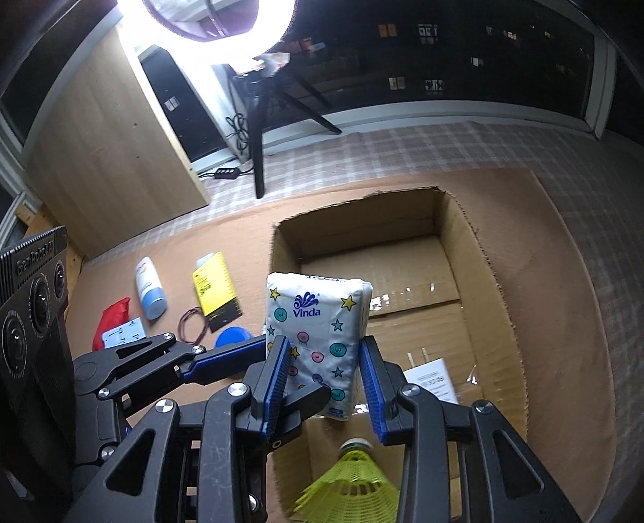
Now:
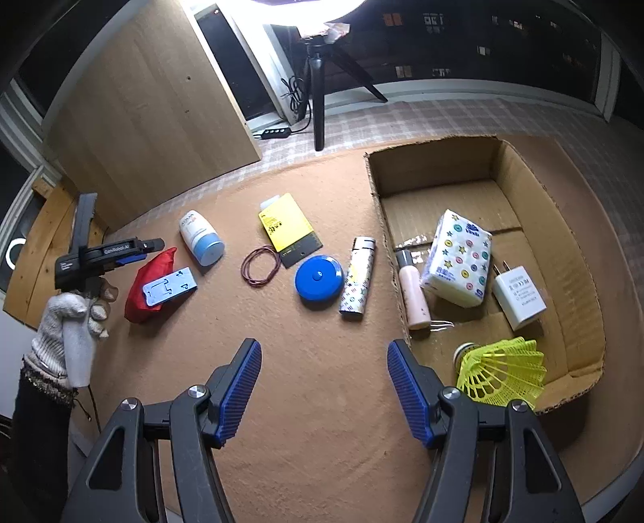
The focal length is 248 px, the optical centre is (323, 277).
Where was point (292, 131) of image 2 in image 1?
[241, 171]
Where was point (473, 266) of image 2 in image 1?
hidden
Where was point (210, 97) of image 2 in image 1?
[156, 144]
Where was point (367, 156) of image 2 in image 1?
[276, 225]
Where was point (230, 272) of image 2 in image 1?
[170, 328]
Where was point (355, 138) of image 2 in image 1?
[296, 183]
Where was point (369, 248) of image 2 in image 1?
hidden
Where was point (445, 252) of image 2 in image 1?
hidden
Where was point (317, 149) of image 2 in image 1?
[257, 196]
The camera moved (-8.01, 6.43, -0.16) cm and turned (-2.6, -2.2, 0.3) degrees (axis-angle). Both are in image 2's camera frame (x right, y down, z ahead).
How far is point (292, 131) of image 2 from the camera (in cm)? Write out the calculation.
Same point in image 1: (241, 171)
Lens distortion: too large to triangulate
Depth by eye ≈ 41.7 cm
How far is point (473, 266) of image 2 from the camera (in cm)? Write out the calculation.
Same point in image 1: hidden, so can't triangulate
Depth by eye ≈ 17.8 cm
